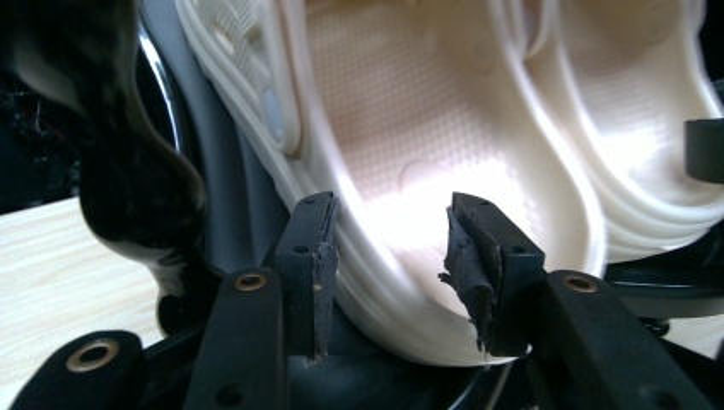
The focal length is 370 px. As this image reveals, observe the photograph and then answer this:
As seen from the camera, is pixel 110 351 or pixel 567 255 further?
pixel 567 255

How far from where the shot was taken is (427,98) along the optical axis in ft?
0.47

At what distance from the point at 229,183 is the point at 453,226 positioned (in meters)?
0.10

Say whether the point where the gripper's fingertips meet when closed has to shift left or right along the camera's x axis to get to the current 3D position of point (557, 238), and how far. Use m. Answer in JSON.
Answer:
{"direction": "right", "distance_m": 0.055}

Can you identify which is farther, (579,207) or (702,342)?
(702,342)

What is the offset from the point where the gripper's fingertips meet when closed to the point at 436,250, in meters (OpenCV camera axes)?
(0.016, 0.008, 0.013)

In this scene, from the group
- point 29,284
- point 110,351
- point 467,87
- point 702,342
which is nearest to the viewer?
point 110,351

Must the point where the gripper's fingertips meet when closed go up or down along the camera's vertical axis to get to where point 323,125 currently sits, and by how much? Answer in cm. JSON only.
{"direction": "up", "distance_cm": 3.0}

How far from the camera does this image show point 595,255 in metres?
0.11

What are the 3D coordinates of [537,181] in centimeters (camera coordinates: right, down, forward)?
(6.1, -0.8, 12.9)

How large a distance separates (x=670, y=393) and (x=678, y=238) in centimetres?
12.0

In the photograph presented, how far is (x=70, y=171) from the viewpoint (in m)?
1.29

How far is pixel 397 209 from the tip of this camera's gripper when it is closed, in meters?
0.02

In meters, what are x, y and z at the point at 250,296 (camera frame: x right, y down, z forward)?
(-0.020, 0.016, 0.066)

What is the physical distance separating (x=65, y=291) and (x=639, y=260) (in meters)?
0.38

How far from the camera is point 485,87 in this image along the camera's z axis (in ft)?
0.45

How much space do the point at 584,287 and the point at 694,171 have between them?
4.67 inches

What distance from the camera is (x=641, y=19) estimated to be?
16.4 cm

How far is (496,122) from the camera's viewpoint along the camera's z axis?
0.14 m

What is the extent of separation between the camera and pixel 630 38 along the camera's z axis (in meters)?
0.17

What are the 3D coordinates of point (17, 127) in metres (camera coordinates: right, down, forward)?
(-1.179, -0.267, 1.260)

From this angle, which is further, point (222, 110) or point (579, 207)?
point (222, 110)

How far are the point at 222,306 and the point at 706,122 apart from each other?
0.17 m

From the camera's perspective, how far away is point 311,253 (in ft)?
0.23

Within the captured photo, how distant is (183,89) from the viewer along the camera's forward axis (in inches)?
6.91

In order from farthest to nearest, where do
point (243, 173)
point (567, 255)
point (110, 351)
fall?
point (243, 173)
point (567, 255)
point (110, 351)

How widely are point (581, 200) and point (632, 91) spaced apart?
0.09 m
